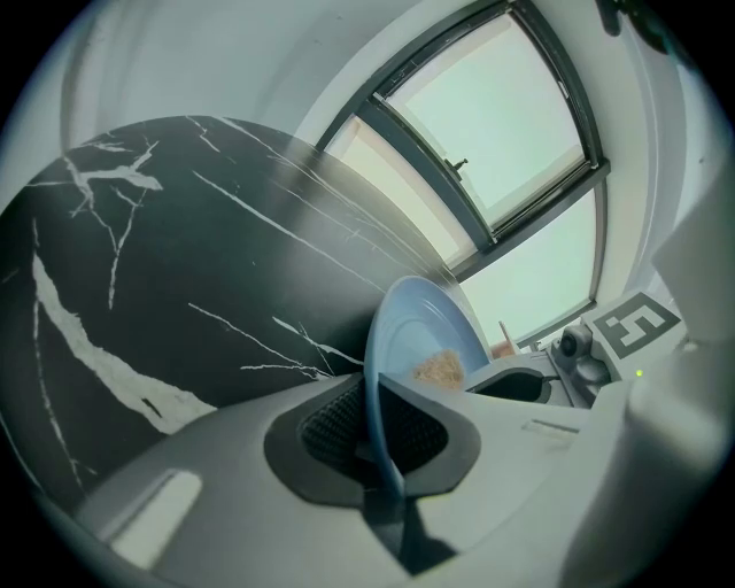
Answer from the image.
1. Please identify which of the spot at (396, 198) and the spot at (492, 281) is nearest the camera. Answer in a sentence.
The nearer one is the spot at (396, 198).
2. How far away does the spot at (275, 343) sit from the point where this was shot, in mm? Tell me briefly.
About 90mm.
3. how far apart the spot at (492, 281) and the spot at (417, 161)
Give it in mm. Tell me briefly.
Looks like 919mm.
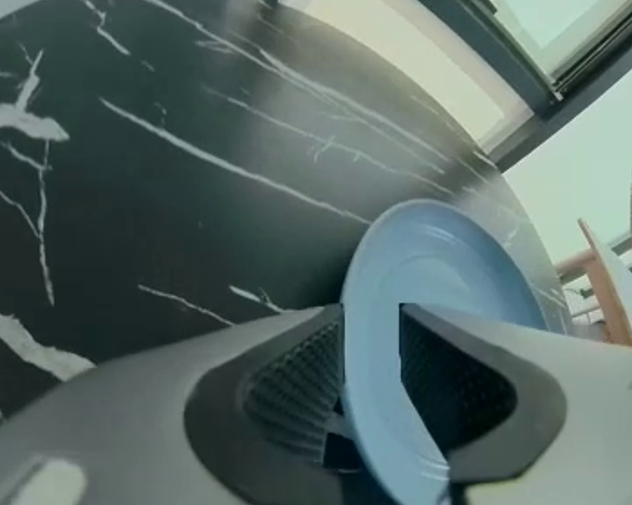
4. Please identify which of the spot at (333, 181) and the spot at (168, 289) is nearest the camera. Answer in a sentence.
The nearer one is the spot at (168, 289).
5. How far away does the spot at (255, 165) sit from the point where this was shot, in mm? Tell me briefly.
About 198mm.
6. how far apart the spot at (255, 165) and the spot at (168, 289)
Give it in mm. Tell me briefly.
Looks like 106mm.
